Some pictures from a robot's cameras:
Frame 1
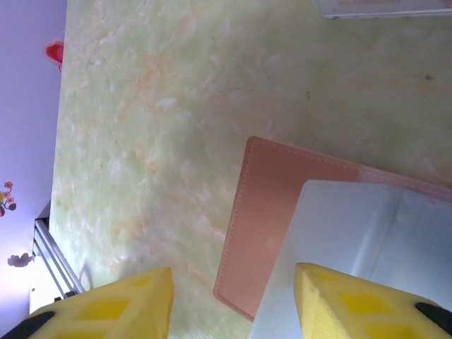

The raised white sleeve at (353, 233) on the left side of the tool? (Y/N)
N
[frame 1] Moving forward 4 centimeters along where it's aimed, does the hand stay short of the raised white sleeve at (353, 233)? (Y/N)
N
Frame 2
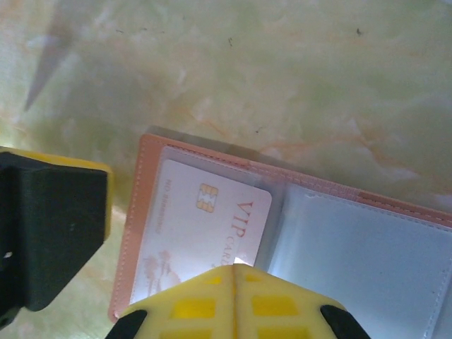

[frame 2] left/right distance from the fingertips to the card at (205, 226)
left: 1.2 centimeters
